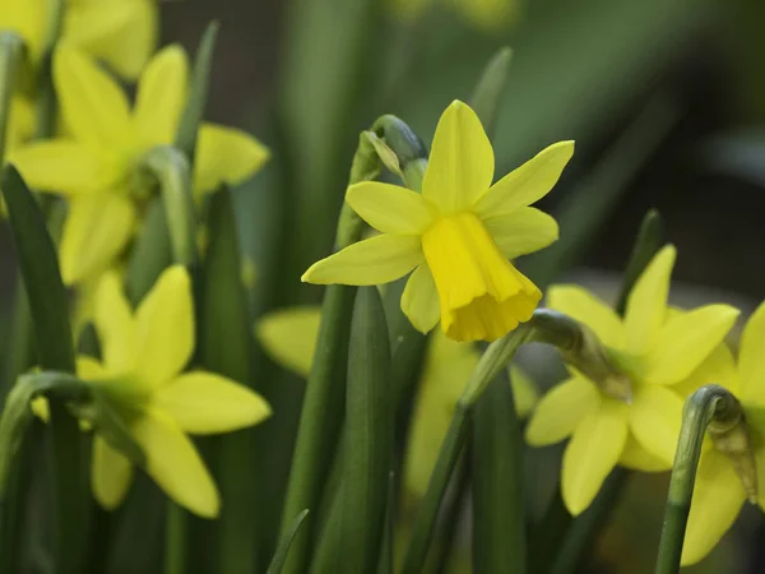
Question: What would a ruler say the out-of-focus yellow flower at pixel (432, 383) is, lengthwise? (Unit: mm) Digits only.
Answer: 71

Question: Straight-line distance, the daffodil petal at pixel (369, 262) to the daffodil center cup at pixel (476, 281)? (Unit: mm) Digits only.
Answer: 19

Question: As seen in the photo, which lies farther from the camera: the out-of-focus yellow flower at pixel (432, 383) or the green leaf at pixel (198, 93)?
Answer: out-of-focus yellow flower

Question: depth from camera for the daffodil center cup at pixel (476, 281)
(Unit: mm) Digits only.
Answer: 237

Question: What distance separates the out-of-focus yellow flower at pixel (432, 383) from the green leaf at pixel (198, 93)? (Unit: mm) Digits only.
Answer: 101

